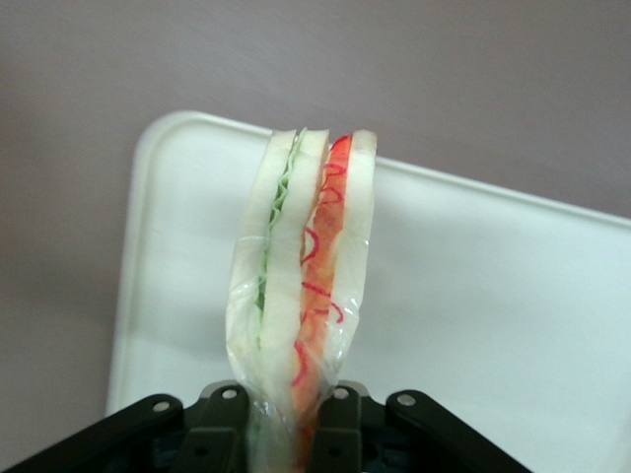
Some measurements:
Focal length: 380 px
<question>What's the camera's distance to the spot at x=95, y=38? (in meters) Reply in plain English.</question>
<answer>Looking through the camera, the spot at x=95, y=38 is about 0.216 meters away.</answer>
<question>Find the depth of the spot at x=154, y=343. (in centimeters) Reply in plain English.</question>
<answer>The depth of the spot at x=154, y=343 is 26.0 centimeters.</answer>
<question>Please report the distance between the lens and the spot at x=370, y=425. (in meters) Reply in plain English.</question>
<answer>The spot at x=370, y=425 appears at a camera distance of 0.108 meters.</answer>
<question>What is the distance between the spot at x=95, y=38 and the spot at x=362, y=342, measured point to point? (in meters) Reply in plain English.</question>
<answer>The vector from the spot at x=95, y=38 to the spot at x=362, y=342 has a length of 0.246 meters.</answer>
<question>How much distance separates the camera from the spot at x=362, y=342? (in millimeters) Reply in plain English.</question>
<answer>From where the picture was taken, the spot at x=362, y=342 is about 261 millimeters away.</answer>
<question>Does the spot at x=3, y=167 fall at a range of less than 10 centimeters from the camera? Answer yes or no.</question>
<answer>no</answer>
